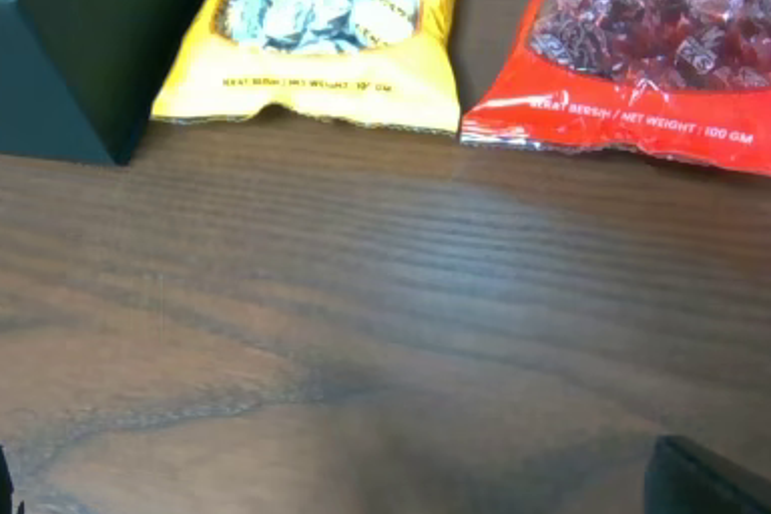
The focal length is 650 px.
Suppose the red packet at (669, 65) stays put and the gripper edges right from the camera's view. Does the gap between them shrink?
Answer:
yes
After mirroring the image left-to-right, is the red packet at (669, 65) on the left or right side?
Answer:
left
